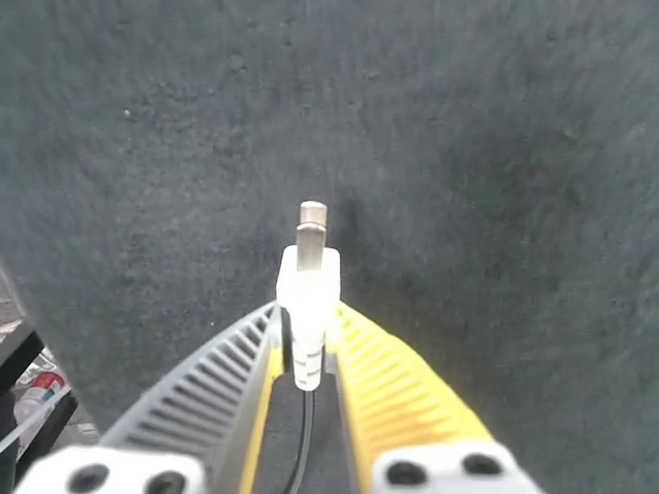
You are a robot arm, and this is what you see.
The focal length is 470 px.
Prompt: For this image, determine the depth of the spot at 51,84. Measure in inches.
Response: roughly 5.1 in

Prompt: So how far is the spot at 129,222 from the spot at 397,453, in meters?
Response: roughly 0.109 m

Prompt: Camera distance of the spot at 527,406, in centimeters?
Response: roughly 18.3 cm

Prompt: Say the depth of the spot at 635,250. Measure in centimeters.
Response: roughly 15.1 cm

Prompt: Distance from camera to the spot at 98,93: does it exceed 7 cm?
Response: yes

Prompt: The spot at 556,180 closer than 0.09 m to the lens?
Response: no

